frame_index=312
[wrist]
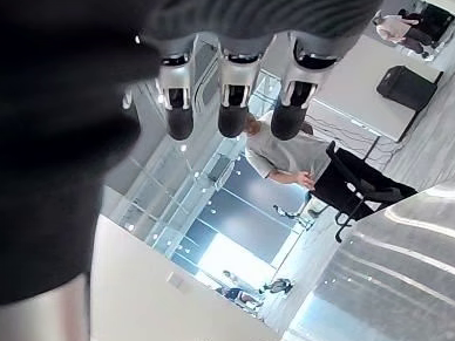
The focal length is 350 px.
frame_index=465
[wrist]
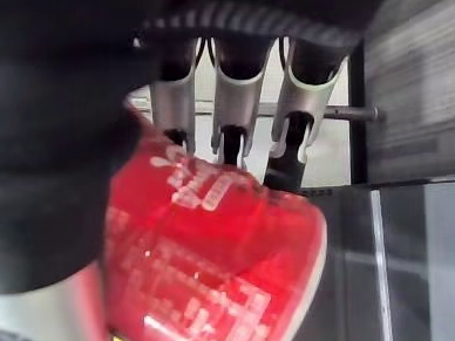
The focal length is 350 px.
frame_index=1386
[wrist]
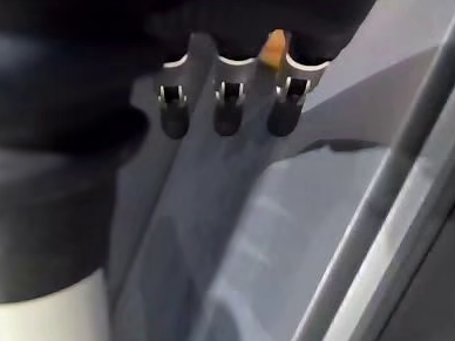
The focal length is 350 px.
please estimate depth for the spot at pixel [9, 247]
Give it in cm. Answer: 5.4 cm
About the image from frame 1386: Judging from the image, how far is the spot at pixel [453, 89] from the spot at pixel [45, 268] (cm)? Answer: 14.0 cm
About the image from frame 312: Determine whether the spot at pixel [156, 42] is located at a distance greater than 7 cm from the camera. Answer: Yes
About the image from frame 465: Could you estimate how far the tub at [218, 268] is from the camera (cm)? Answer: 8.7 cm
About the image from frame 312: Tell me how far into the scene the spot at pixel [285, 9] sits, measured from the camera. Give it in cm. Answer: 8.4 cm
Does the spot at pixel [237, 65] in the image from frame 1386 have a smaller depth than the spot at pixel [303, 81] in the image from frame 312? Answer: Yes
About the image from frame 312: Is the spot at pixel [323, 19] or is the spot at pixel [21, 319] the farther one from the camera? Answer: The spot at pixel [323, 19]
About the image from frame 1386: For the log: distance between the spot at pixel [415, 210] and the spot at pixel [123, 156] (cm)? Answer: 11.2 cm
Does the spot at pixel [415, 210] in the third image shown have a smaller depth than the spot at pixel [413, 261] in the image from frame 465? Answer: Yes
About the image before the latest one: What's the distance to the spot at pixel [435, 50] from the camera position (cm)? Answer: 80.5 cm
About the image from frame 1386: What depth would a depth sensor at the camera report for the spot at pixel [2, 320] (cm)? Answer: 6.1 cm
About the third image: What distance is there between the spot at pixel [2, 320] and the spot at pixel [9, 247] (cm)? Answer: 1.9 cm
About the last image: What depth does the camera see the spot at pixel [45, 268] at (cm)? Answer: 6.0 cm
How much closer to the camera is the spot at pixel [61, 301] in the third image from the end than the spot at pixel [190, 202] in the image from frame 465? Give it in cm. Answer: 3.5 cm
